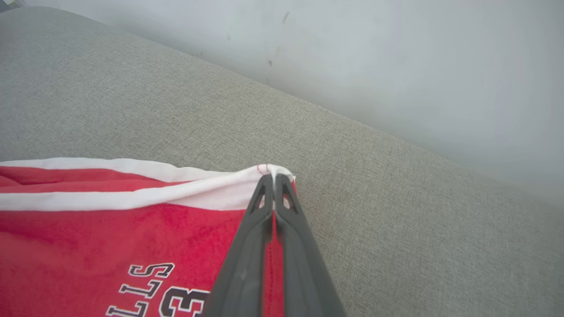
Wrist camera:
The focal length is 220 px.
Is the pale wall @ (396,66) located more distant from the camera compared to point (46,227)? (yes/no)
yes
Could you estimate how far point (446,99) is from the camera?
0.281m
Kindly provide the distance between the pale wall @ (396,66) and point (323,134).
0.150m
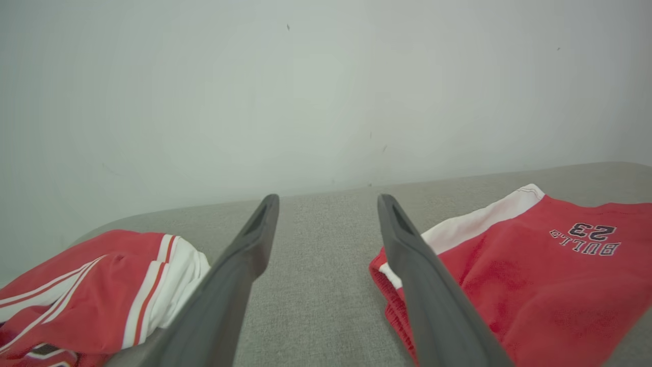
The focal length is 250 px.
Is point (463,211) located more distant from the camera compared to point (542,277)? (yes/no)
yes
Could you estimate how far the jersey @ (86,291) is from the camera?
0.197m
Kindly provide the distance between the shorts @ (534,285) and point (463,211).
0.143m
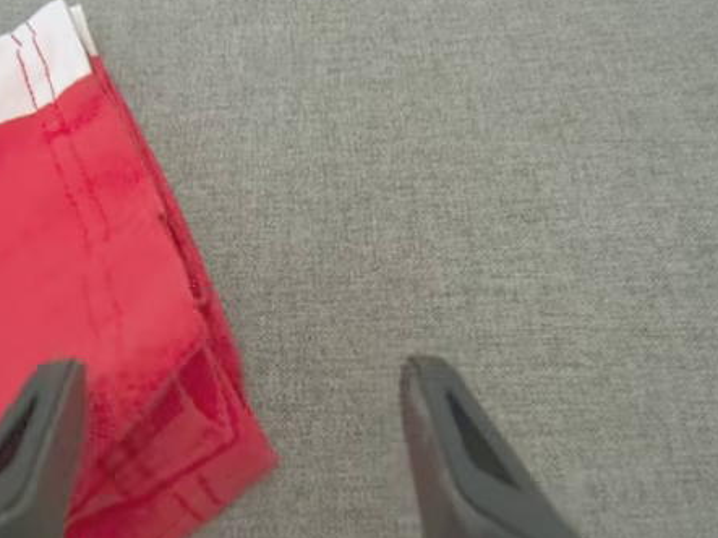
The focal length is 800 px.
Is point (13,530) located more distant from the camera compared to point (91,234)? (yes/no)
no
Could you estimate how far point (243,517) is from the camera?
0.140m
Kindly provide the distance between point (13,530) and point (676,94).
0.177m
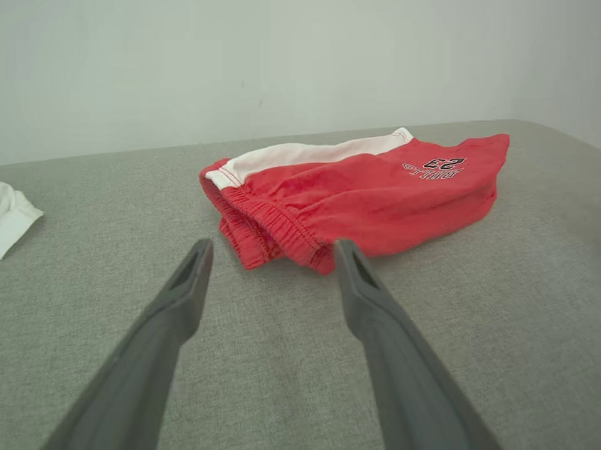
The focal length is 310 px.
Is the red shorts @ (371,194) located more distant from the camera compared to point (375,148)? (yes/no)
no
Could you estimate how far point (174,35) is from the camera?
0.442m
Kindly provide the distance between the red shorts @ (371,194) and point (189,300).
0.164m
